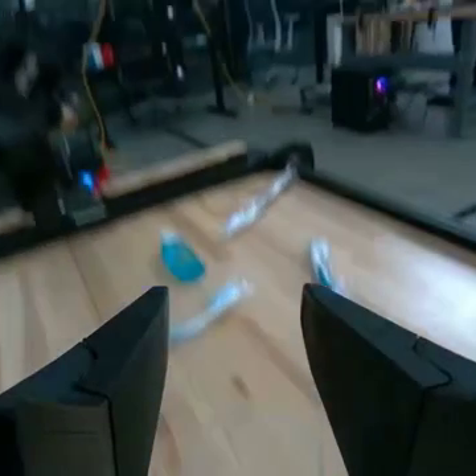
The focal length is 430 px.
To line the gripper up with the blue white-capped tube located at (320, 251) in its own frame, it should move 116 mm right and 126 mm down.
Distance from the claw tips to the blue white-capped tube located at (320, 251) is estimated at 375 mm.
